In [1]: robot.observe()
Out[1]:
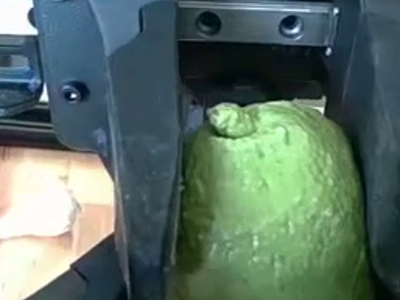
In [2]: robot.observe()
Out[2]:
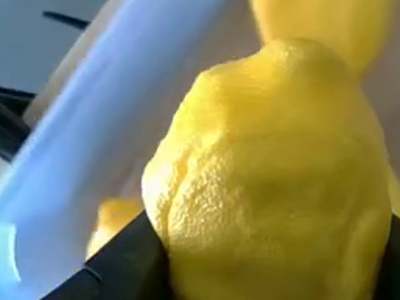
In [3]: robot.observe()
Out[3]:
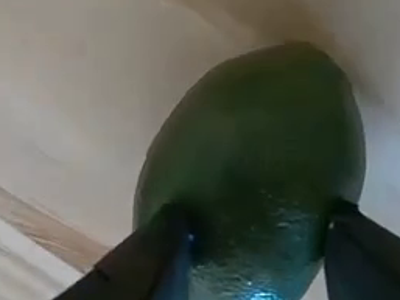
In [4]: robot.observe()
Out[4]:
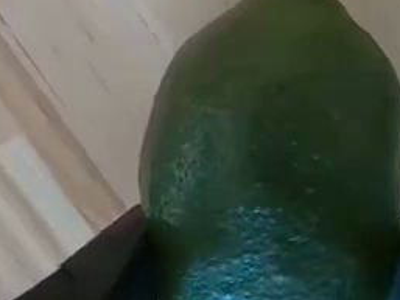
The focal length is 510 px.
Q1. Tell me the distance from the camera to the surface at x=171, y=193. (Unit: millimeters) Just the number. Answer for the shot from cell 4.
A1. 83

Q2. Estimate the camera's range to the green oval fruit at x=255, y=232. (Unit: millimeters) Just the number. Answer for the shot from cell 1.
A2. 77

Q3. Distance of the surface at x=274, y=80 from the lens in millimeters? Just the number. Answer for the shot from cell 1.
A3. 136

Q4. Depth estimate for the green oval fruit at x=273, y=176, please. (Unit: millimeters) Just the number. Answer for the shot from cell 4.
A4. 77

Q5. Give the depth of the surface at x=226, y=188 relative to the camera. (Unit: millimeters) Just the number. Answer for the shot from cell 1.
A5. 79

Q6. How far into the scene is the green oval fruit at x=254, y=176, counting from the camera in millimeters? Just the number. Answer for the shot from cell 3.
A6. 101

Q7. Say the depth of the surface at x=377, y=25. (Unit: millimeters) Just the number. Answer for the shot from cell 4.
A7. 109

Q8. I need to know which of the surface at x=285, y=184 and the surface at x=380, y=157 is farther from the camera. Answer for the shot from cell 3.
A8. surface at x=380, y=157

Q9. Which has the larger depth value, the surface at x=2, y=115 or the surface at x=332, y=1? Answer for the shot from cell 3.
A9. surface at x=2, y=115

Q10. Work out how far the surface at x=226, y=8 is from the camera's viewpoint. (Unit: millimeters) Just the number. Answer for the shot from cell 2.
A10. 183

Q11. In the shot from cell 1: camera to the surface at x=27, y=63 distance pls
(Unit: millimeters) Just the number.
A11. 137

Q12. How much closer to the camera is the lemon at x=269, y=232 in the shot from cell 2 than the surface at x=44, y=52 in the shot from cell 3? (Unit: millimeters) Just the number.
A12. 63

